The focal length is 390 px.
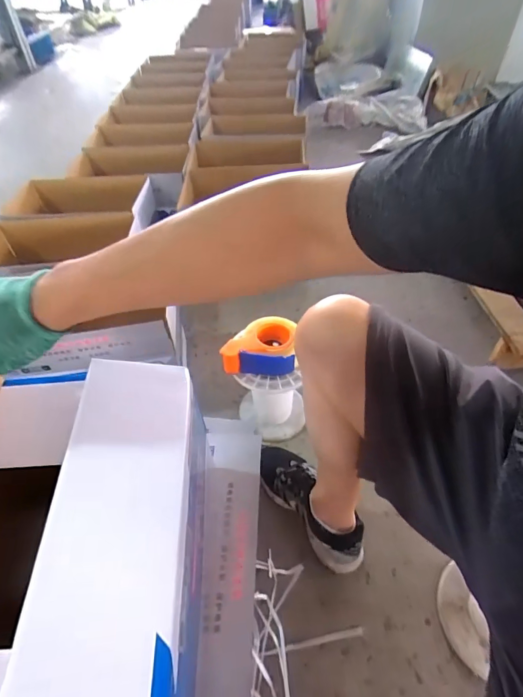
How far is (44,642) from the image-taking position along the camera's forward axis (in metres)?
0.31

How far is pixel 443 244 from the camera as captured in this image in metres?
0.28

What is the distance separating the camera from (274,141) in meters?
1.39

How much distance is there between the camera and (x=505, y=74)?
2.13 m

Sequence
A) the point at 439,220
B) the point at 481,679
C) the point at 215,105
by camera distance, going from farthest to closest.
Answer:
the point at 215,105
the point at 481,679
the point at 439,220

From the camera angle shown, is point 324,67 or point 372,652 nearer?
point 372,652

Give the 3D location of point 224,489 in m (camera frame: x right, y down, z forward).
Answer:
(-0.065, 0.245, 0.685)

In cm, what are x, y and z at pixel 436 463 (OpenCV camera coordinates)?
(21.2, 13.9, 47.8)

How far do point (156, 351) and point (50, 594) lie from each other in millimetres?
607

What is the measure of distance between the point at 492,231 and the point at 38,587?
44.9 cm

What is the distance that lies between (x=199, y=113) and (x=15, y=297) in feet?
5.18

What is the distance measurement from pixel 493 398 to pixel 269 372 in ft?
1.40

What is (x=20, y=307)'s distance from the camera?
349 millimetres

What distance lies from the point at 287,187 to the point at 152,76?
1.87 metres

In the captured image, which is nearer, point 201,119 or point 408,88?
point 201,119

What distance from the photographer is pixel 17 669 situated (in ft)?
0.97

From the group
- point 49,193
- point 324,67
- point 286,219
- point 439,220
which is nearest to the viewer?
point 439,220

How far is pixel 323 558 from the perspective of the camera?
754 millimetres

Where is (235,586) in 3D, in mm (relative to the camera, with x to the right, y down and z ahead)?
(-39, 354, 587)

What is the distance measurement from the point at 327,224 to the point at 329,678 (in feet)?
2.43

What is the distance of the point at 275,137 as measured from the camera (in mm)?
1396

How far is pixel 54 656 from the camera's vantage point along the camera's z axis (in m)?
0.31

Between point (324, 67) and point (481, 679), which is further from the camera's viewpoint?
point (324, 67)
